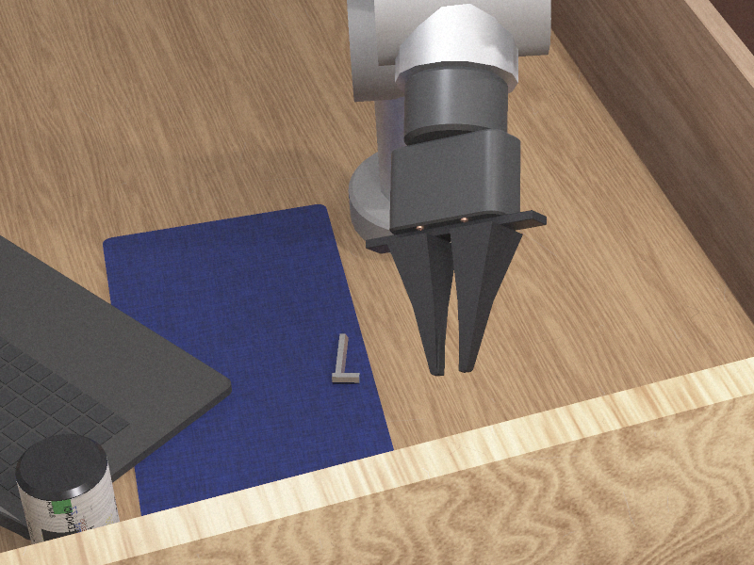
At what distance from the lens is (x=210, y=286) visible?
1810mm

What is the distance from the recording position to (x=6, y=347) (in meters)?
1.746

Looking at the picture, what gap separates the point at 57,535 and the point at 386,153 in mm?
487

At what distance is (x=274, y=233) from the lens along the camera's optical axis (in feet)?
6.106

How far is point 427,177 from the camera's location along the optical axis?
1313 mm

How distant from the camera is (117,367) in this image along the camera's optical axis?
5.644 feet

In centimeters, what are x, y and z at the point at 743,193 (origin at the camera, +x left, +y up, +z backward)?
(-32.1, 7.8, -182.5)

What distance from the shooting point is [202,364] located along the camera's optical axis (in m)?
1.717

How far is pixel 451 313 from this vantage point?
1.770 m

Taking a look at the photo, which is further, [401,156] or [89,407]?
[89,407]

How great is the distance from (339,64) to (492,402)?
505mm

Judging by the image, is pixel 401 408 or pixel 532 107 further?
pixel 532 107

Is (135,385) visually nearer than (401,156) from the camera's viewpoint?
No

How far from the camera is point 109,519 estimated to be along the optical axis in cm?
150.8

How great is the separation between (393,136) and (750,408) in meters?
0.942

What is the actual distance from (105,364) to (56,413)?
0.215ft

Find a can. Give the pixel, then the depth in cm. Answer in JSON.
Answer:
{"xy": [65, 487], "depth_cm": 146.9}

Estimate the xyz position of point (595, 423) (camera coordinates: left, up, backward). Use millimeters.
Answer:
(-89, -58, -852)
